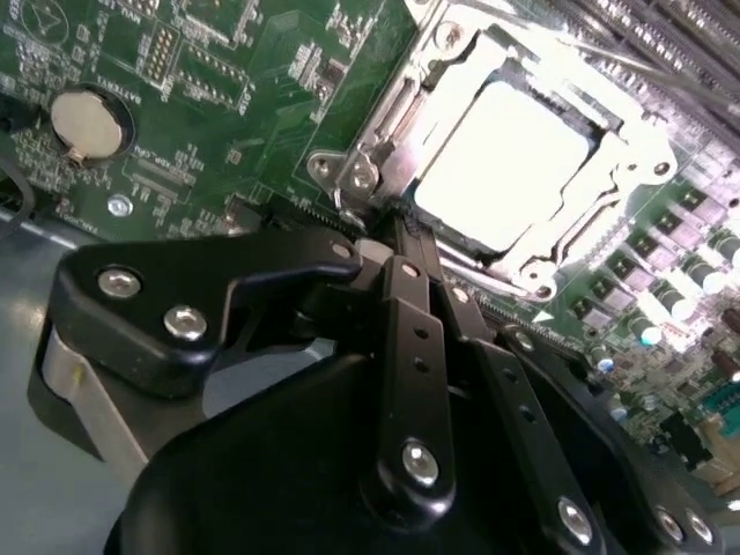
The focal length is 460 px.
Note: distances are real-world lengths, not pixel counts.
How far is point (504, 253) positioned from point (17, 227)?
6.06 inches

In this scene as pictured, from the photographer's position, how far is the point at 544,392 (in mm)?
109

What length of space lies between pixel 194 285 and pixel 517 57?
105 mm

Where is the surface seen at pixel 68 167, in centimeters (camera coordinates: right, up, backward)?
(-9.5, 3.4, -14.4)

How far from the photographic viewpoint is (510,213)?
5.82 inches

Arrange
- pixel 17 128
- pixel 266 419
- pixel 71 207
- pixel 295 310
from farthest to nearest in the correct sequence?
pixel 71 207, pixel 17 128, pixel 295 310, pixel 266 419

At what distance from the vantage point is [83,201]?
15.4 cm

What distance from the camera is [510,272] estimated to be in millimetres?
162

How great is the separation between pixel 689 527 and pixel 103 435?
102 mm

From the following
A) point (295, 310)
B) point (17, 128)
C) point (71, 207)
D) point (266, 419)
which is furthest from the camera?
point (71, 207)

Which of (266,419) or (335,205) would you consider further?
(335,205)

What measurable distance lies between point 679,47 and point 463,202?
0.073m

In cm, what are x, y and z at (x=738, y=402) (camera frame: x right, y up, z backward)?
(16.0, -5.6, -19.6)

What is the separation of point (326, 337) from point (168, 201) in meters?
0.080

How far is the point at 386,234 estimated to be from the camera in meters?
0.148

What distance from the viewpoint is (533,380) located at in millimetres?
111

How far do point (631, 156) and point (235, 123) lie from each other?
0.123 meters

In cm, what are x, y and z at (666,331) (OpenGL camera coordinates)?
(12.1, -2.3, -18.4)

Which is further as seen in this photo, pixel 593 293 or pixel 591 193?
pixel 593 293

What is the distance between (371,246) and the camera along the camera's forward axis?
5.41 inches

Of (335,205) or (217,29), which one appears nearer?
(217,29)

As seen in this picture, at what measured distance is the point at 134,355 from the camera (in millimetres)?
69

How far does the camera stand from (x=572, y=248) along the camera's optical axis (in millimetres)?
157
